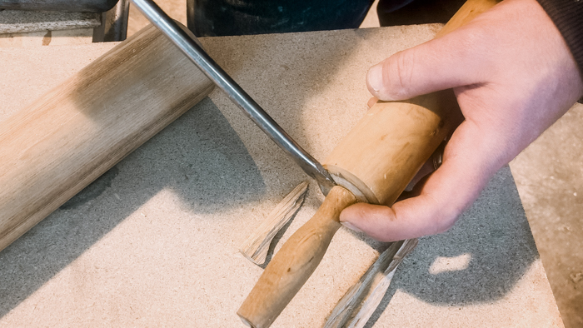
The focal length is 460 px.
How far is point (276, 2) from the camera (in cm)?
38.5
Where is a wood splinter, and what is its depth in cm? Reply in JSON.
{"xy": [273, 225], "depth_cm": 29.9}
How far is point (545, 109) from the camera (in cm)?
26.0
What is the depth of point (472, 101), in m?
0.26
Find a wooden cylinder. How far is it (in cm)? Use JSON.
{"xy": [391, 146], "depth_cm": 24.7}
